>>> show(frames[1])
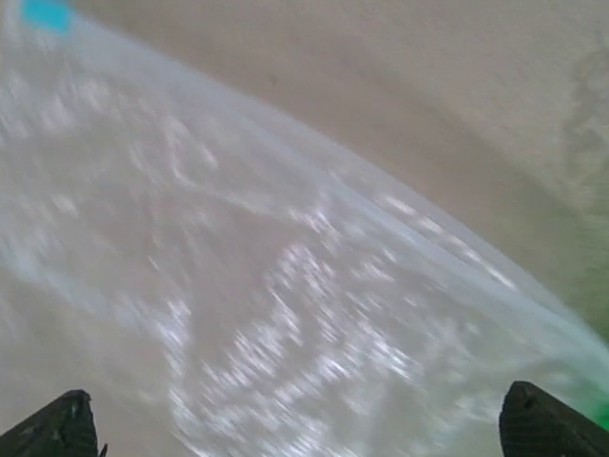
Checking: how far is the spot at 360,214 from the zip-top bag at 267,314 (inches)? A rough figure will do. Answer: 2 in
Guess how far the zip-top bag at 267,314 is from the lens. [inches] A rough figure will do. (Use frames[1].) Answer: 9 in
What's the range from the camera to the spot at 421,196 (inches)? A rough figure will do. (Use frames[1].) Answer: 9 in
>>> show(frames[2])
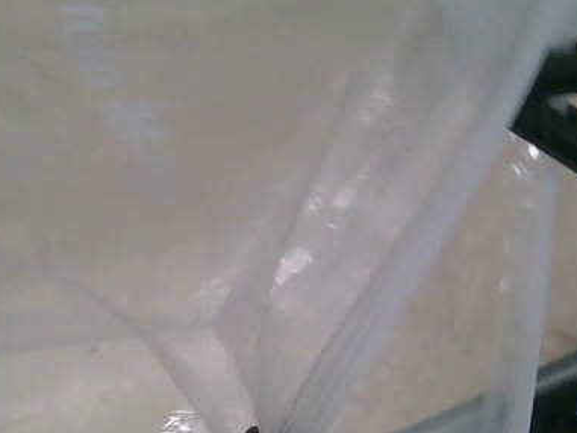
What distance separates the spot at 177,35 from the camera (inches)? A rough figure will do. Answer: 12 in
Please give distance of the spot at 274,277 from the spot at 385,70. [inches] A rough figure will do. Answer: 5 in
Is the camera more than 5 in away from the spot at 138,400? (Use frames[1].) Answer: Yes
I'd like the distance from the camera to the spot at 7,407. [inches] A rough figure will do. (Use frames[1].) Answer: 8 in
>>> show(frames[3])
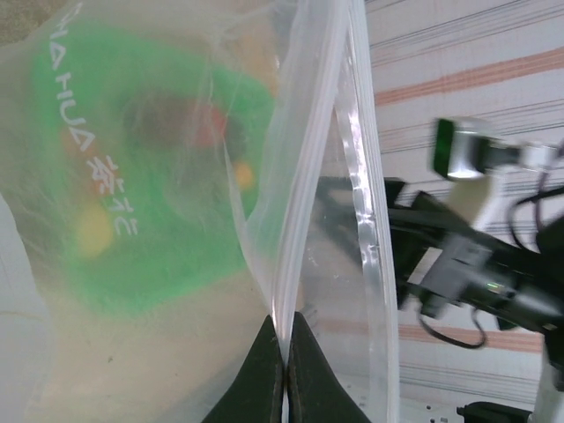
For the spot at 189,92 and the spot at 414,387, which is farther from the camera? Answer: The spot at 414,387
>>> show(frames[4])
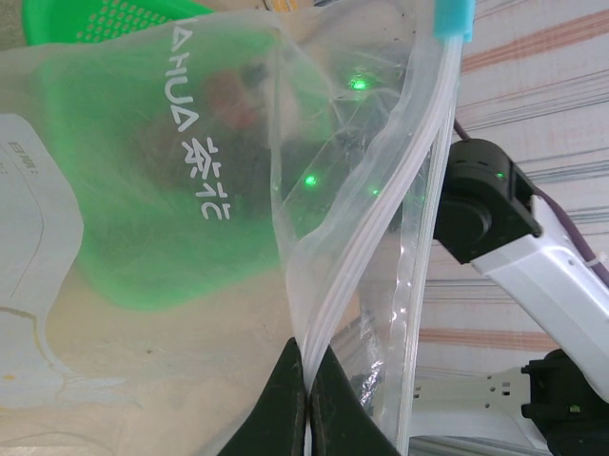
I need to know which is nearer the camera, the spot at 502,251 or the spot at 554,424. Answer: The spot at 502,251
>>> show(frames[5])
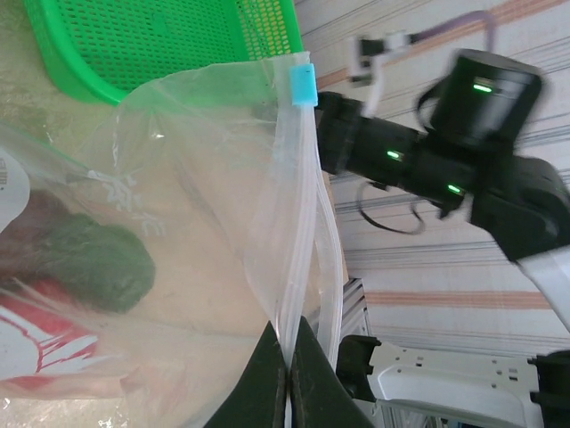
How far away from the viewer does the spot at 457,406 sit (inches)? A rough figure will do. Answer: 17 in
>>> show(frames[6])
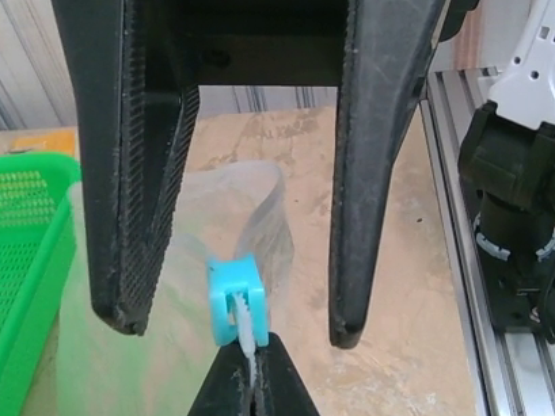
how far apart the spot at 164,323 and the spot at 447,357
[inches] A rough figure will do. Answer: 10 in
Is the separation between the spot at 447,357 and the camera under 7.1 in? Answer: No
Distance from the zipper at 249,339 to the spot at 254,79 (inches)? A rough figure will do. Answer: 3 in
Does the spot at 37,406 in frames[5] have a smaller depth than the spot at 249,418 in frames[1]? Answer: No
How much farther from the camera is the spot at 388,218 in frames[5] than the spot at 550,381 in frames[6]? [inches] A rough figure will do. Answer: 14 in
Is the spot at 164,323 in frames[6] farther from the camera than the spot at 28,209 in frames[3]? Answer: Yes
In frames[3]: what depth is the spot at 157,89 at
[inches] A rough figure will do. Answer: 12 in
